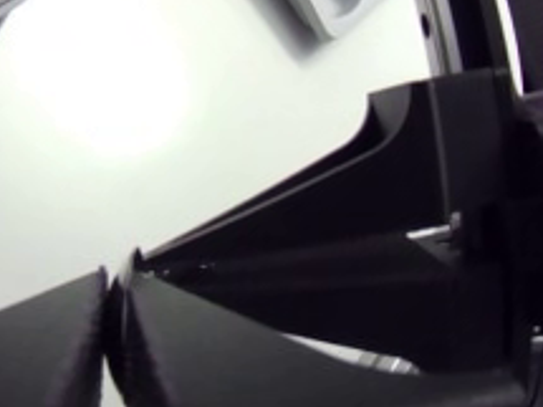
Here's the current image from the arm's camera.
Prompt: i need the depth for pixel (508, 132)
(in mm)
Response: 126 mm

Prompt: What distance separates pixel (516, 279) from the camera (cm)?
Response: 12.9 cm

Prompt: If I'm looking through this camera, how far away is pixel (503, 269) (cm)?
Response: 13.1 cm

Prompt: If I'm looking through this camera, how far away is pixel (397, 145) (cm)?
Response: 12.1 cm

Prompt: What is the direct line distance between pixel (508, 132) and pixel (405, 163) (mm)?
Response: 28 mm

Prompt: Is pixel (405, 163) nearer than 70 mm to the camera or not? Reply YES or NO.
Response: NO

